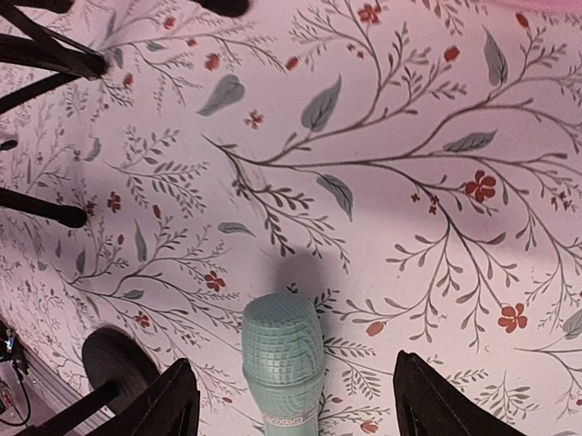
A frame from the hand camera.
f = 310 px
What's the camera's distance to the surface at (386, 162)? It's 0.146 meters away.
Estimate the camera's range to the surface at (84, 48). I'd estimate 0.179 meters.
Find the distance between the surface at (386, 162) and the surface at (174, 137). My estimate is 0.130 meters.
Tell me which of the surface at (365, 326) and the surface at (76, 255) sits nearer to the lens. The closer one is the surface at (365, 326).
the surface at (346, 131) vs the surface at (174, 137), which is further away The farther one is the surface at (174, 137).
Distance of the surface at (221, 24) from the lens? Estimated at 0.164 meters.
What's the as-the-crow-flies distance from the surface at (84, 48) to the surface at (346, 131)? 0.211 meters or so.
